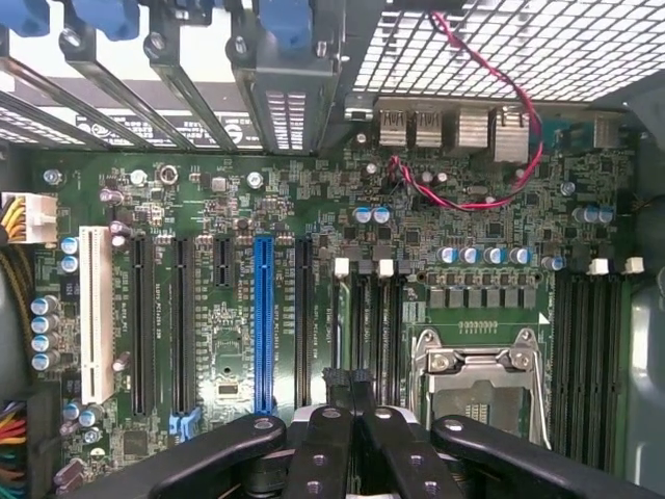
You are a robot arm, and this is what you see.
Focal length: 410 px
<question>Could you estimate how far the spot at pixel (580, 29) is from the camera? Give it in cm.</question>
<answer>About 12.1 cm.</answer>
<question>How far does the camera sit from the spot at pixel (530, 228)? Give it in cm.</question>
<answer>About 22.6 cm.</answer>
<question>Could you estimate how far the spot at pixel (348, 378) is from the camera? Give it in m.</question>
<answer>About 0.143 m.</answer>
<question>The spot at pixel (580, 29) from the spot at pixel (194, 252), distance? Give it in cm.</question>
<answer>About 18.4 cm.</answer>
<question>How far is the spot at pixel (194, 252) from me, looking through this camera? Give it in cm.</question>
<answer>About 21.2 cm.</answer>
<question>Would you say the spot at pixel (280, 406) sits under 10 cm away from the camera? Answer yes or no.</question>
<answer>No.</answer>
